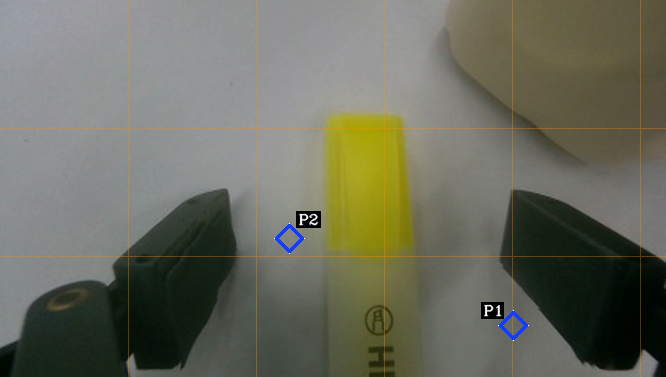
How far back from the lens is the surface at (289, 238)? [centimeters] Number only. 10.5
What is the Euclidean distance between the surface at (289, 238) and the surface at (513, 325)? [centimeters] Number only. 7.3
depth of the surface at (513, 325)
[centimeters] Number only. 10.6
